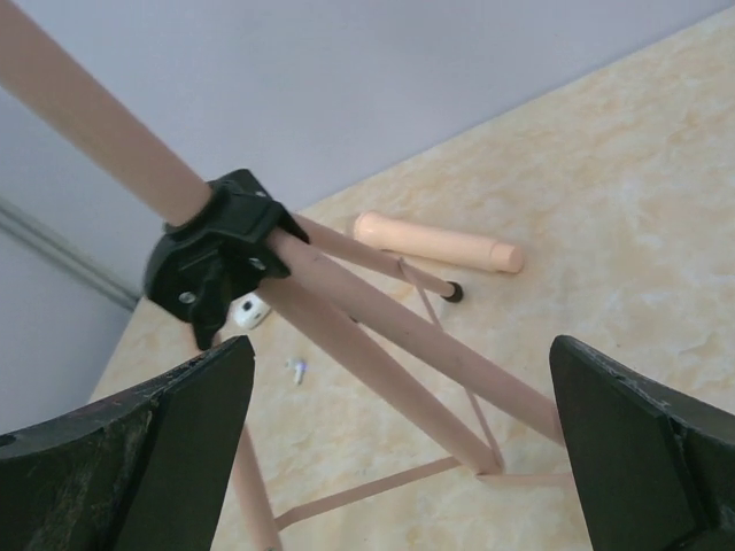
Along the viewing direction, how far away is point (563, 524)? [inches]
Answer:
roughly 11.9 in
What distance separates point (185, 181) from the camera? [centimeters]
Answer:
roughly 18.3 cm
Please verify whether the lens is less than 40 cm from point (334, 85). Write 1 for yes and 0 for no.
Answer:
0
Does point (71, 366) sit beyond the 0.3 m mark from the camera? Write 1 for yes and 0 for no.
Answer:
1
